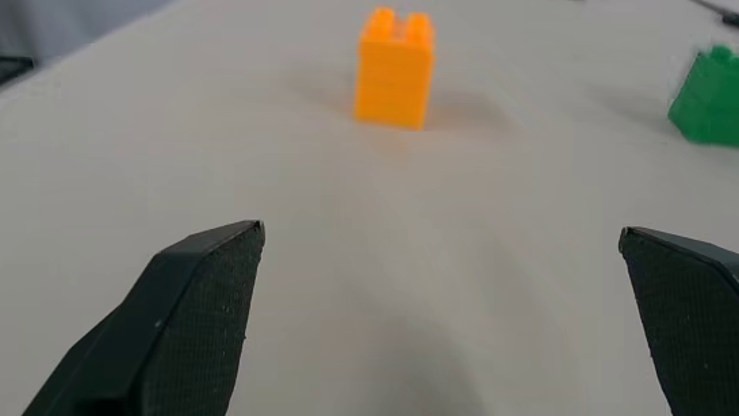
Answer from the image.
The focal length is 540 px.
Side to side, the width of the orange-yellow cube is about 1.2 inches.
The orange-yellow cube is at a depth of 8.7 inches.
